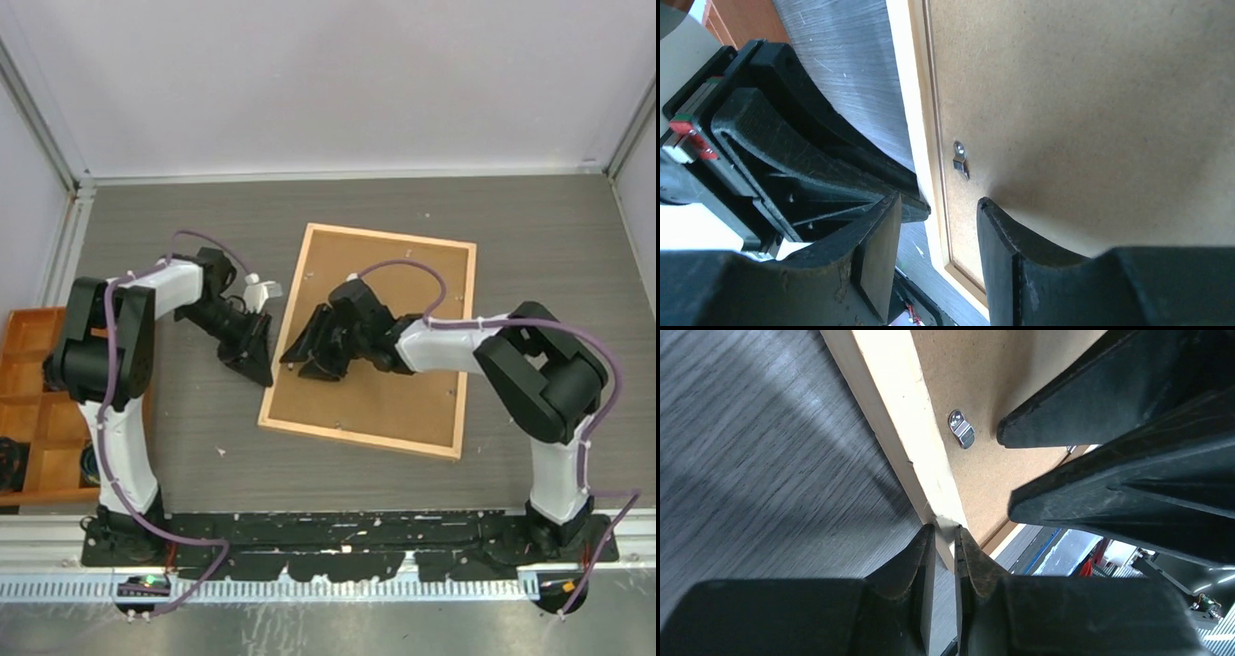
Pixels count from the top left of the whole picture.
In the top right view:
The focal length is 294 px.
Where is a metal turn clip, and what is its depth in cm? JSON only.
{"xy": [960, 159], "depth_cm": 15.1}
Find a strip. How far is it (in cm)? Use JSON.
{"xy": [907, 88], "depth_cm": 14.4}
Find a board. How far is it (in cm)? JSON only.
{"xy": [1100, 102], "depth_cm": 8.6}
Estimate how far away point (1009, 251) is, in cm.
7.8
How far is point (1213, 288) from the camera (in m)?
0.032
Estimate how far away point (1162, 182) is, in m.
0.084
